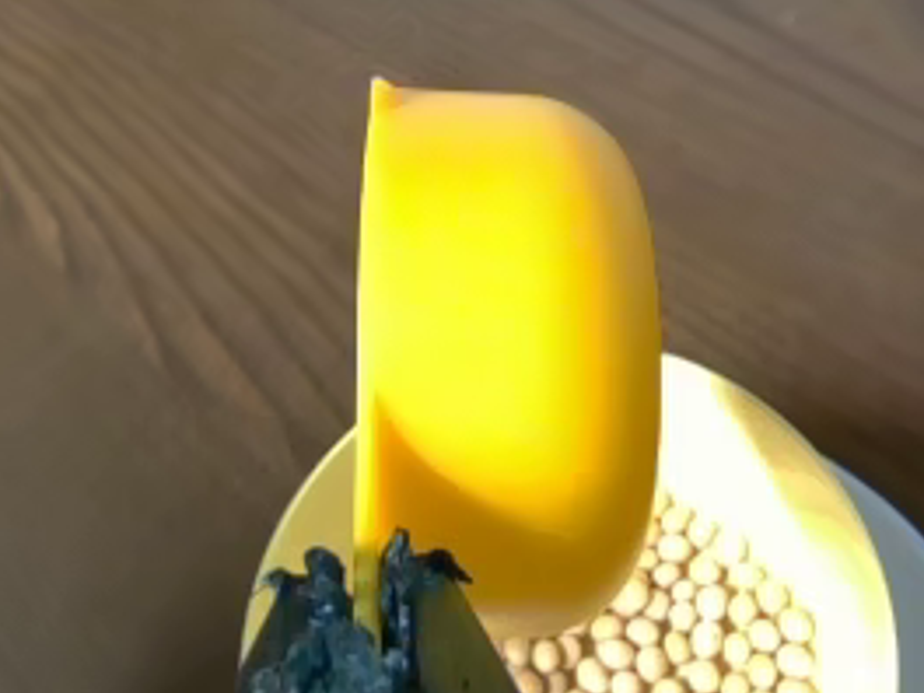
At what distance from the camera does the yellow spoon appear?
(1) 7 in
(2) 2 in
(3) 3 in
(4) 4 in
4

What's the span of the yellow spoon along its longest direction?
2 in

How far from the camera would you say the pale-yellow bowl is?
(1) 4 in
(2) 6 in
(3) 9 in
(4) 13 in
3

